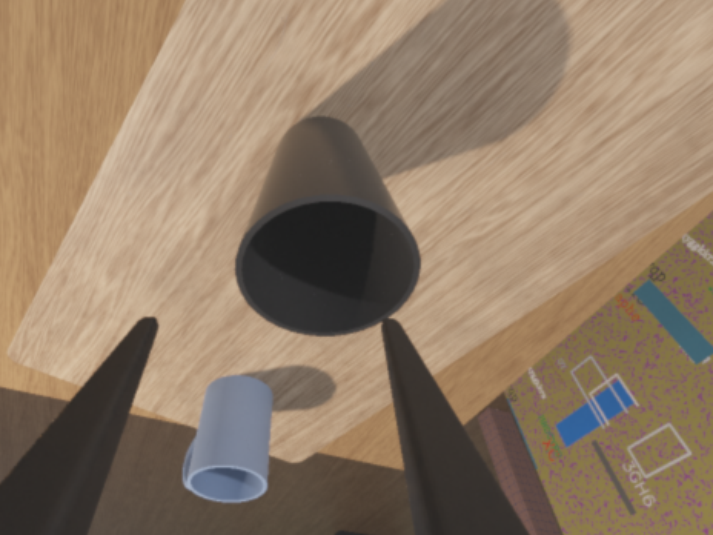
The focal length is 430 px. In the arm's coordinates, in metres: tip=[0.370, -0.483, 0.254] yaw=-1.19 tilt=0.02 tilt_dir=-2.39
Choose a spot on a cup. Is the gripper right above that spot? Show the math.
Cup: at (326, 242)
Where the gripper would land: (288, 101)
Offset right in the image ≈ 0.022 m
Offset up in the image ≈ -0.068 m
Image right, in the arm's axes = (cos(yaw), sin(yaw)) = (cos(-1.19), sin(-1.19)) = (0.372, -0.928)
Image up, in the arm's axes = (-sin(yaw), cos(yaw)) = (0.928, 0.372)
Move = offset right × image right + offset up × image up = 0.022 × (0.372, -0.928) + (-0.068) × (0.928, 0.372) = (-0.055, -0.046) m
Goal = tip + move = (0.370, -0.483) + (-0.055, -0.046) = (0.315, -0.529) m
Length of the move = √((-0.055)² + (-0.046)²) = 0.072 m
Lined up (within 0.02 m)? 0.072 ≥ 0.02, so no
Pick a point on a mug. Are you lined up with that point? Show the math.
Mug: at (231, 441)
Where the gripper would land: (288, 101)
Offset right in the image ≈ -0.053 m
Offset up in the image ≈ -0.266 m
Image right, in the arm's axes = (cos(yaw), sin(yaw)) = (cos(-1.19), sin(-1.19)) = (0.372, -0.928)
Image up, in the arm's axes = (-sin(yaw), cos(yaw)) = (0.928, 0.372)
Move = offset right × image right + offset up × image up = -0.053 × (0.372, -0.928) + (-0.266) × (0.928, 0.372) = (-0.267, -0.050) m
Goal = tip + move = (0.370, -0.483) + (-0.267, -0.050) = (0.103, -0.533) m
Length of the move = √((-0.267)² + (-0.050)²) = 0.272 m
Lined up (within 0.02 m)? 0.272 ≥ 0.02, so no
